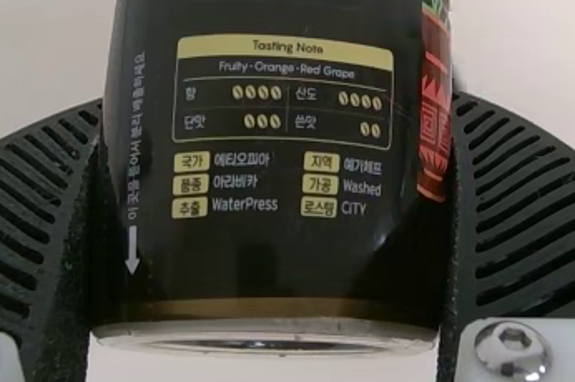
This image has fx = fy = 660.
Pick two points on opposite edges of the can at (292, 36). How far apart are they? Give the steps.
Physical size ≈ 5.2 cm
Endpoints: (113, 31), (447, 42)
Size in pixels = √((447 - 113)² + (42 - 31)²) = 334 px
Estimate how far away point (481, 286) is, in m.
0.078
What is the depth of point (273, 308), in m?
0.085
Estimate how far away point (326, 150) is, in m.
0.090
